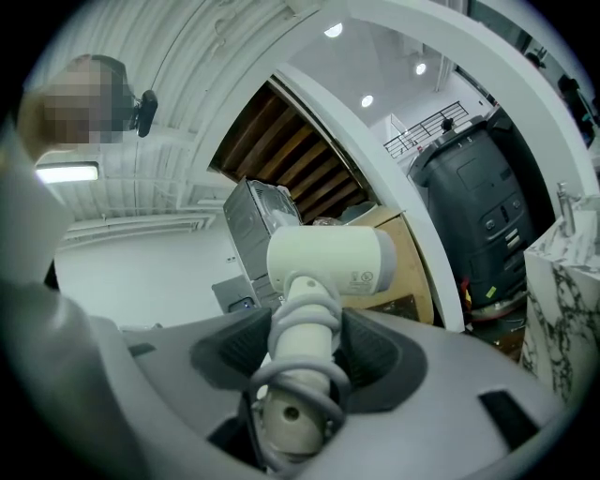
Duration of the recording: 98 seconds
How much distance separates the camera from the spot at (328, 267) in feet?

0.4 feet

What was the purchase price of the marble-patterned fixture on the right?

The photo does not show the price of the fixture, so it cannot be determined.

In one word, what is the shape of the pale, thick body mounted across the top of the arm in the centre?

Cylindrical

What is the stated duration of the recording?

The stated duration of the recording is 98 seconds.

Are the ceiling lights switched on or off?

Switched on

